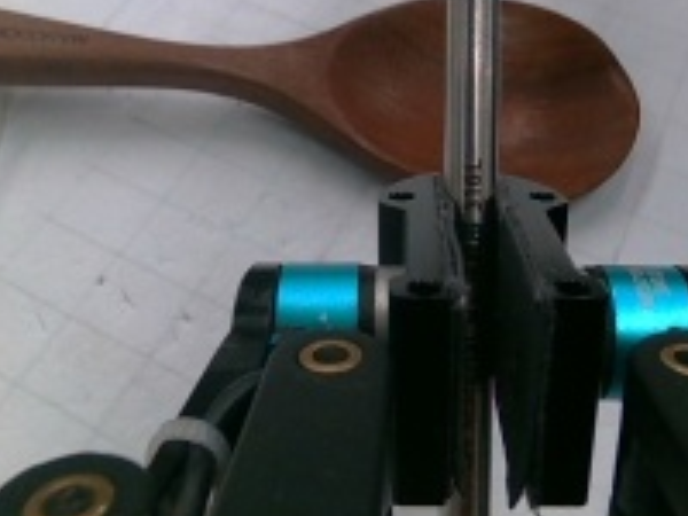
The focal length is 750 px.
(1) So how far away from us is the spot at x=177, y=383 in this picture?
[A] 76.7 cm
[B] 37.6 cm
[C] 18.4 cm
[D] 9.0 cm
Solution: [C] 18.4 cm
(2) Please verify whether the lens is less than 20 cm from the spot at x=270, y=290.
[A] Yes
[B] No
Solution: [A] Yes
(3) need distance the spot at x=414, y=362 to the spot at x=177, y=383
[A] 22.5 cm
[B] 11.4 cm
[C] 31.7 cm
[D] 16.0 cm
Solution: [B] 11.4 cm
